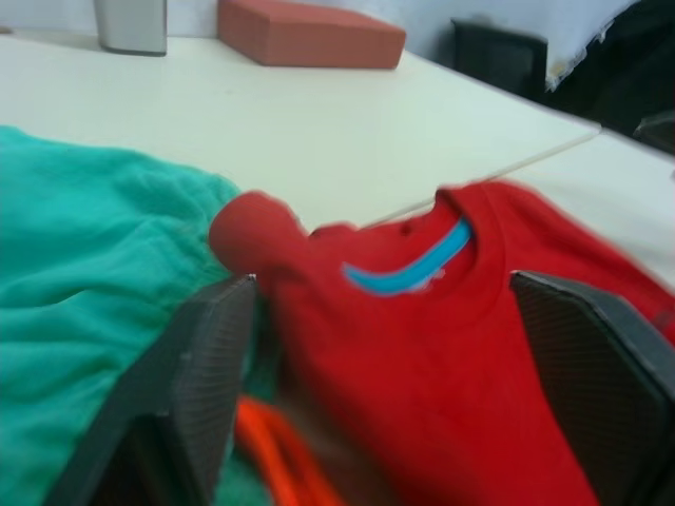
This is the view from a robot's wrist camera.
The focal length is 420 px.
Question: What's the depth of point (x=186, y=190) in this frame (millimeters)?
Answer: Looks like 193 mm.

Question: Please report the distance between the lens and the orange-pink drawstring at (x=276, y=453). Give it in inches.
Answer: Roughly 4.3 in.

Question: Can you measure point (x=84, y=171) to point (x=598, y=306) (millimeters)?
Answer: Roughly 201 mm.

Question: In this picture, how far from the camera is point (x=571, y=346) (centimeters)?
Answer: It's 7.6 cm away.

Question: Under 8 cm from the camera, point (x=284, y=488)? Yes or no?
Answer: No.

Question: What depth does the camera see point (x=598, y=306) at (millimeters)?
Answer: That's 72 mm.

